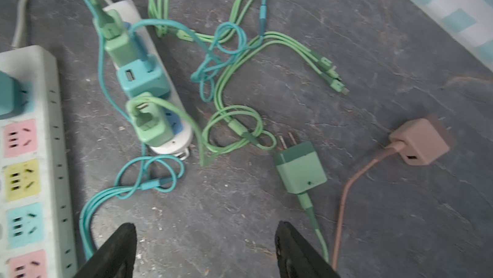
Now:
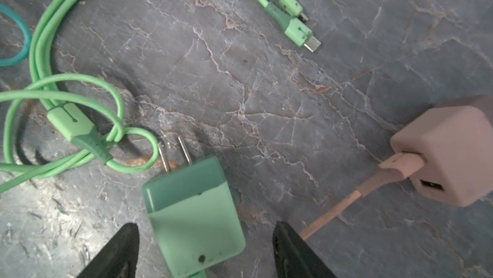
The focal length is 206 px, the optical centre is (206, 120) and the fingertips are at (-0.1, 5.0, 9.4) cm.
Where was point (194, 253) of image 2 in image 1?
[306, 180]
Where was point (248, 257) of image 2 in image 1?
[323, 195]
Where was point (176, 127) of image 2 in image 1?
[281, 130]
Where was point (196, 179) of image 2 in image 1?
[302, 149]
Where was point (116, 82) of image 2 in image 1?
[253, 109]
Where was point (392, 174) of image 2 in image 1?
[390, 150]
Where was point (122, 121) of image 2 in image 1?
[259, 126]
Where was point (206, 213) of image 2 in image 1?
[308, 163]
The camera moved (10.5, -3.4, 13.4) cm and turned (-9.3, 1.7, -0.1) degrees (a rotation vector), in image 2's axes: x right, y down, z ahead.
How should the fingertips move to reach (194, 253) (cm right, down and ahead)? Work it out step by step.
In image 1: (306, 180)
Lens distortion: small
With the camera's turn undone = (306, 180) rotated by (9.3, -1.7, 0.1) degrees = (295, 145)
Shift in y = 145 - 253 = -108 px
Pixels from centre = 145 - 120 = 25 px
Depth = (focal length * move down - pixels from centre * move ahead) / shift = (206 * (-3.4) - 25 * 13.4) / (-108) = (-700.4 - 335) / (-108) = -1035.4 / (-108) = 9.6 cm
Right of the camera: about -0.5 cm
Down from the camera: about 5.8 cm
Offset = (right, down, depth) - fingertips = (-0.5, 5.8, 9.6) - (-0.1, 5.0, 9.4) = (-0.4, 0.8, 0.2) cm
Is that point where the fingertips would close? yes
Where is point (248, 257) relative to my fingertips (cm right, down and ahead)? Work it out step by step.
In image 1: (323, 195)
Lens distortion: small
With the camera's turn undone = (323, 195) rotated by (9.3, -1.7, 0.1) degrees = (310, 158)
Shift in y = 158 - 257 = -99 px
Pixels from centre = 158 - 120 = 38 px
Depth = (focal length * move down - pixels from centre * move ahead) / shift = (206 * (-3.4) - 38 * 13.4) / (-99) = (-700.4 - 509.2) / (-99) = -1209.6 / (-99) = 12.2 cm
Right of the camera: about 2.5 cm
Down from the camera: about 7.6 cm
Offset = (right, down, depth) - fingertips = (2.5, 7.6, 12.2) - (-0.1, 5.0, 9.4) = (2.6, 2.6, 2.8) cm
Is that point where the fingertips would close? no
